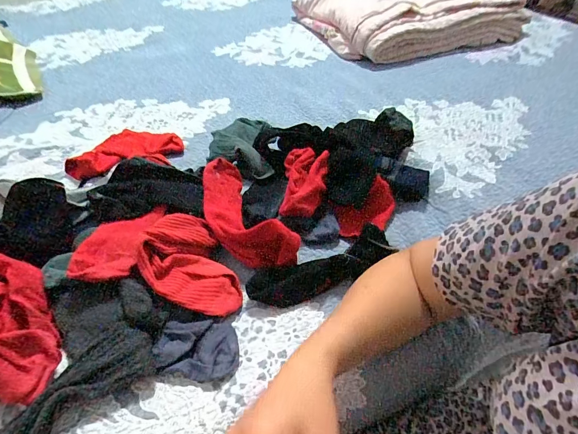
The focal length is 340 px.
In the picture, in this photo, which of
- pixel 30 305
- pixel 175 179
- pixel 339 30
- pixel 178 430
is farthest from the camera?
pixel 339 30

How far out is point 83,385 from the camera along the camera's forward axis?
1.007 ft

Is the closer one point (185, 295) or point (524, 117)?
point (185, 295)

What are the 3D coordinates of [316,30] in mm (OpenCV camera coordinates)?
(71, -487, 886)

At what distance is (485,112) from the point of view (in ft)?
2.04

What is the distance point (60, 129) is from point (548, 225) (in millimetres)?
724

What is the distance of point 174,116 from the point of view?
649mm

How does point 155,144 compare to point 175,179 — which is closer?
point 175,179

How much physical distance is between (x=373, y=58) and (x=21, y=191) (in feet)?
2.36

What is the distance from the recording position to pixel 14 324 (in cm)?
33.4

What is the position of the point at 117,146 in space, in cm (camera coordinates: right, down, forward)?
(-28.9, -11.9, 57.2)

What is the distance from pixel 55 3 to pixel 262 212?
107.6 centimetres

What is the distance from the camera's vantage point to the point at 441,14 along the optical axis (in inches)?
31.62

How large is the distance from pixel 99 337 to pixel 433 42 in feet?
2.90

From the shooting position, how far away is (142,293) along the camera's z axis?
1.190 feet

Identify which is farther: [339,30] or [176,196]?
[339,30]

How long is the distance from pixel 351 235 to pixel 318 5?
0.66 m

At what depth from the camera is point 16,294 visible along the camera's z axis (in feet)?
1.13

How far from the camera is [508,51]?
2.521ft

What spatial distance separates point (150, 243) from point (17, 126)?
17.55 inches

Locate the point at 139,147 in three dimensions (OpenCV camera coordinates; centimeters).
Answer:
(-25.1, -11.6, 56.8)

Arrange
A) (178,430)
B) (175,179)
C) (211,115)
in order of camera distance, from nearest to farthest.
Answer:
(178,430) → (175,179) → (211,115)

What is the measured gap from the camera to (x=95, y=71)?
2.401ft
